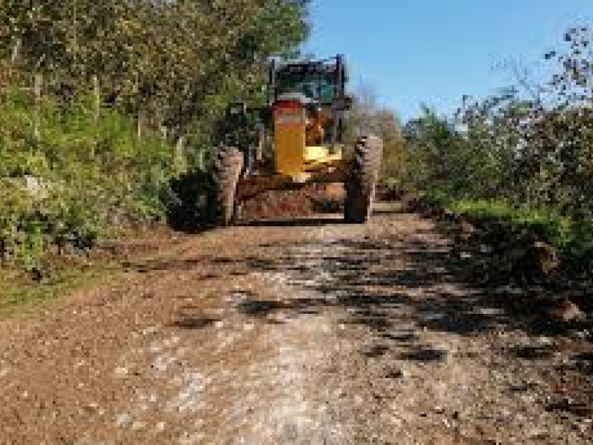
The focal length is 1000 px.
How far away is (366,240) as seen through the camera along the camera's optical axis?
13.8 metres

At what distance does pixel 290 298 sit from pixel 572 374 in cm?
323

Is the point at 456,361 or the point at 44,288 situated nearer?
the point at 456,361

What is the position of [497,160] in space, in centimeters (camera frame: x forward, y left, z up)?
(3016, -608, 187)

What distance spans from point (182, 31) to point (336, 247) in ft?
50.9

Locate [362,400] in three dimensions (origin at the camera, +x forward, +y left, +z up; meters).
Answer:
(7.07, -0.47, -1.26)

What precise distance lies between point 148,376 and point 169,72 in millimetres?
19247

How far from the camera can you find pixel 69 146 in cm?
1607

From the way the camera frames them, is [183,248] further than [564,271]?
Yes

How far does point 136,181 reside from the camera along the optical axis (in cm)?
1739

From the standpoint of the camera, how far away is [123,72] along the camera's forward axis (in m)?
23.7

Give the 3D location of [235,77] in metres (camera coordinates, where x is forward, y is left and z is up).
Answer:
(33.89, 2.09, 4.93)

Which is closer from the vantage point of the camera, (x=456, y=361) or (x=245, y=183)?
(x=456, y=361)

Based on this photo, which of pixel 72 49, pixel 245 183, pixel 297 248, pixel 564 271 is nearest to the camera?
pixel 564 271

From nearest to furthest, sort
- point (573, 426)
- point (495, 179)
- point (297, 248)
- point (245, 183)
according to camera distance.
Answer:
point (573, 426) → point (297, 248) → point (245, 183) → point (495, 179)

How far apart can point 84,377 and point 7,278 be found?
373cm

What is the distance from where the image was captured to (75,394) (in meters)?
7.44

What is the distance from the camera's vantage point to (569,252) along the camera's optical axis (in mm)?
11353

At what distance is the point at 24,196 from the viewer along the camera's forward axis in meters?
12.4

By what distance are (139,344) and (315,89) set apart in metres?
10.8

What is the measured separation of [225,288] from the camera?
10.4 meters

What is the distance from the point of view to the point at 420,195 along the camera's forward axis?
88.5 ft

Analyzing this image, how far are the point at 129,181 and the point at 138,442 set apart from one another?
10.9 m
